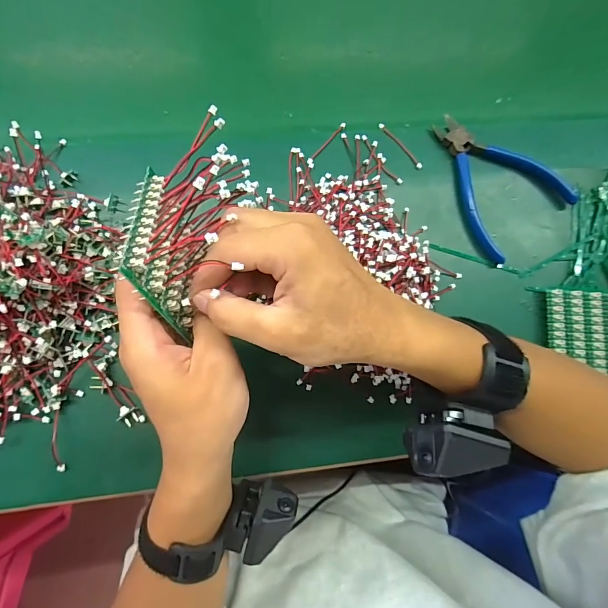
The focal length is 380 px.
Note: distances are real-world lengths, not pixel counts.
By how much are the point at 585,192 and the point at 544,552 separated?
327 millimetres

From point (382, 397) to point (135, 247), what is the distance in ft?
0.749

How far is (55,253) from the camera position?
11.68 inches

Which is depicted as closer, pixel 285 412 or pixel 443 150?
pixel 285 412

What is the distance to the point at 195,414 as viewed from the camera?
203 mm

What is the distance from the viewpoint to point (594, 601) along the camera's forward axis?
9.66 inches

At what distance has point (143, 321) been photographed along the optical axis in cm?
20.8

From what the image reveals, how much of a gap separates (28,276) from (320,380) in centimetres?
23.7

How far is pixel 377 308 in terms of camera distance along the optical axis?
0.662 feet

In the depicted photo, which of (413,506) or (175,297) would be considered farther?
(413,506)

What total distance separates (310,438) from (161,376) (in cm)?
15.8

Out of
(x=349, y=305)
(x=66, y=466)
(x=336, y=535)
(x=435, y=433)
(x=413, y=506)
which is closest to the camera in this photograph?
(x=349, y=305)

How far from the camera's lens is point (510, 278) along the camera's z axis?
0.354 m

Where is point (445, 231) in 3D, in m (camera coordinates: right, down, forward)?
(0.131, -0.067, 0.354)

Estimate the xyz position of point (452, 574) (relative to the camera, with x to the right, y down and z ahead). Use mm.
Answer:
(121, 219, 309)

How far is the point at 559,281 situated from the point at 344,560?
0.319m

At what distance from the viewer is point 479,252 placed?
35.6cm

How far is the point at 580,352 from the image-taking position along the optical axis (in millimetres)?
337

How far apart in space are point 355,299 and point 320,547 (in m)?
0.282

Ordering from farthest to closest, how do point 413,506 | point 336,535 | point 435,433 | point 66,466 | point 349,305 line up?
point 413,506 → point 336,535 → point 66,466 → point 435,433 → point 349,305

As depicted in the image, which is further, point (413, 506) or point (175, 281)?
point (413, 506)

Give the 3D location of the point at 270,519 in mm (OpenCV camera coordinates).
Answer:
(-22, 144, 254)

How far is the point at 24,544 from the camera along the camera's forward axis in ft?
2.617
